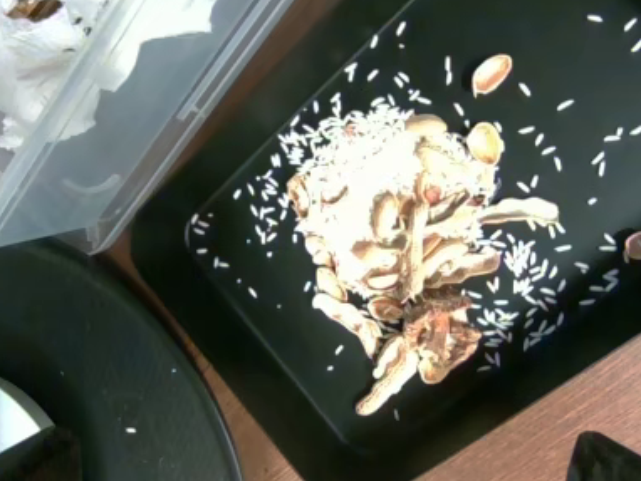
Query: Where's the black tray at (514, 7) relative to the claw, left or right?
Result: right
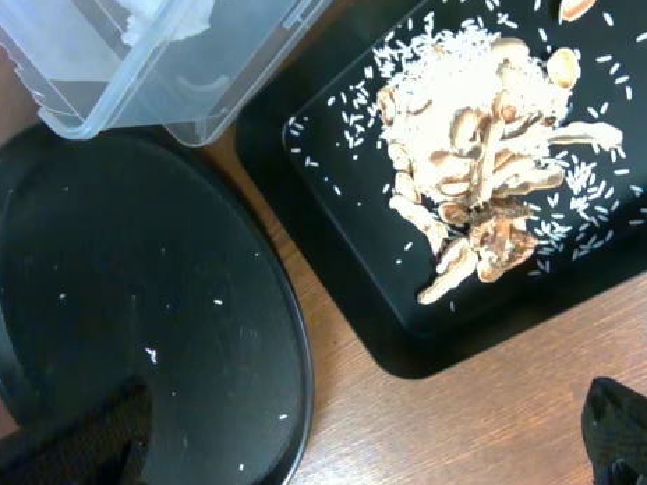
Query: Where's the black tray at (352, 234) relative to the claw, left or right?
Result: left
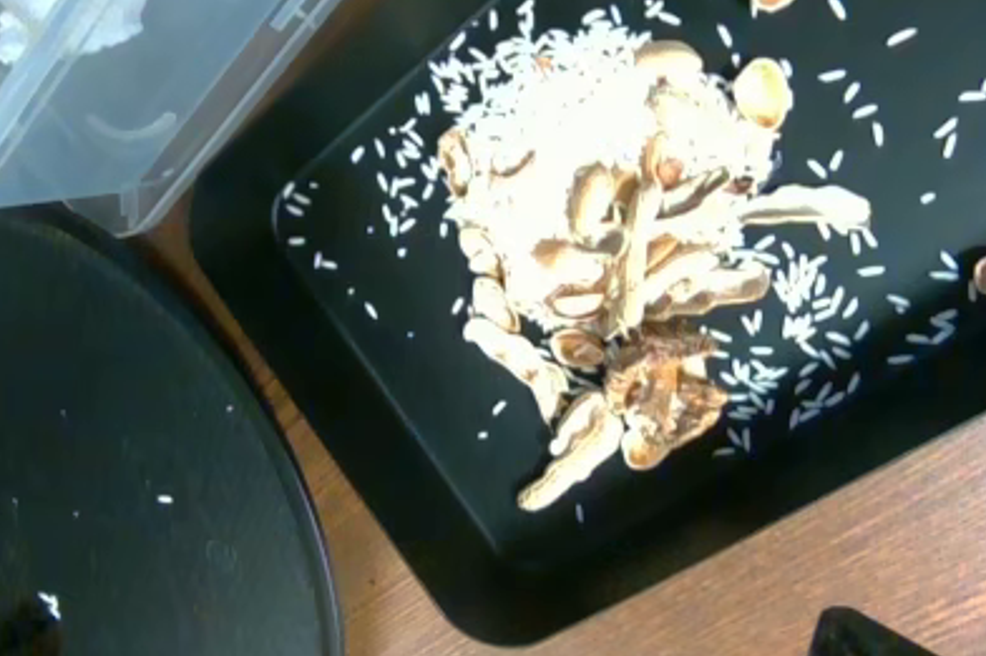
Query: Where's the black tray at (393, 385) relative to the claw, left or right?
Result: left
